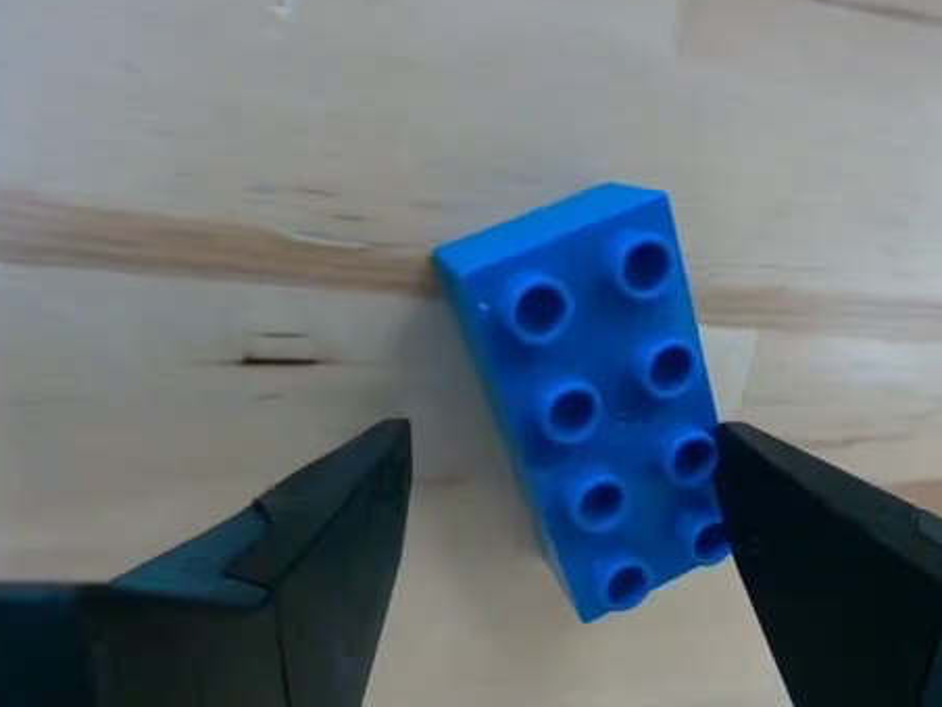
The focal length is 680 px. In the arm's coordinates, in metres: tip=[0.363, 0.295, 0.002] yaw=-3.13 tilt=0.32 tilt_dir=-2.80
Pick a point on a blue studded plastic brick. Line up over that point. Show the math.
Blue studded plastic brick: pixel (565, 282)
Where the gripper would land: (575, 455)
Offset right in the image ≈ -0.005 m
Offset up in the image ≈ 0.030 m
Image right, in the arm's axes = (cos(yaw), sin(yaw)) = (cos(-3.13), sin(-3.13)) = (-1.000, -0.012)
Image up, in the arm's axes = (-sin(yaw), cos(yaw)) = (0.012, -1.000)
Move = offset right * image right + offset up * image up = -0.005 * (-1.000, -0.012) + 0.030 * (0.012, -1.000) = (0.005, -0.030) m
Goal = tip + move = (0.363, 0.295) + (0.005, -0.030) = (0.368, 0.265) m
Length of the move = sqrt(0.005^2 + (-0.030)^2) = 0.030 m
Lined up before moving (within 0.02 m)? 0.030 >= 0.02, so no
